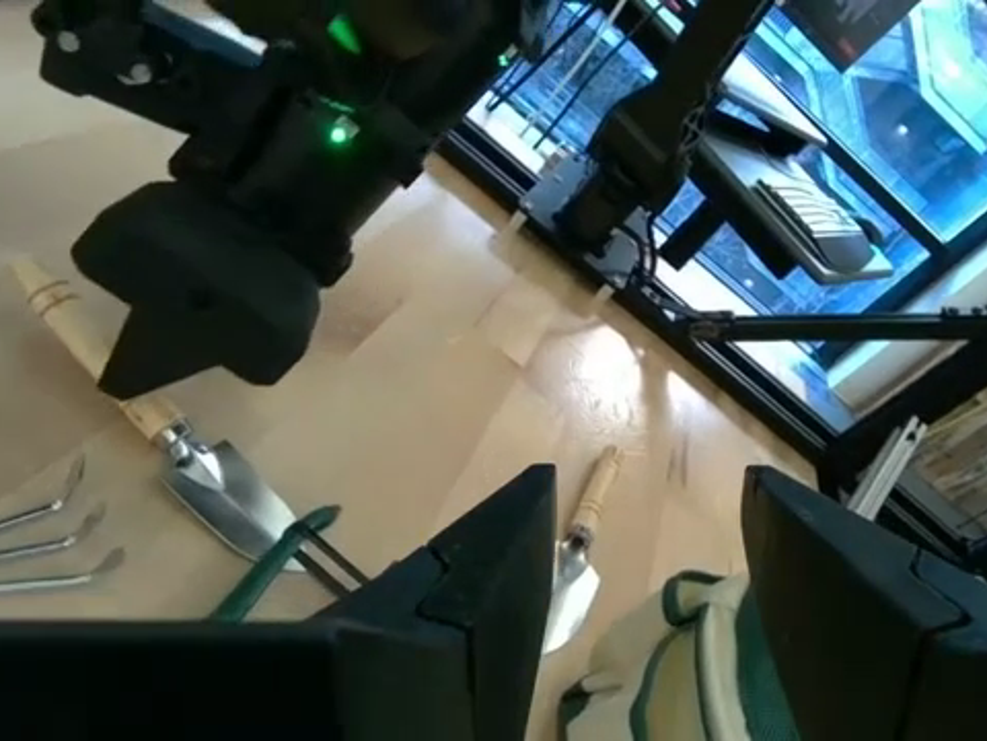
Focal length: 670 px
How far do I need to slide sideways to line up with the trowel @ column 572, row 577?

Left: 0.019m.

Say the depth of the trowel @ column 572, row 577.

Approximately 0.380m.

Camera distance of the wooden tool handle @ column 52, row 297?

Approximately 0.270m.

Is the wooden tool handle @ column 52, row 297 leftward or rightward of the gripper?

Left.

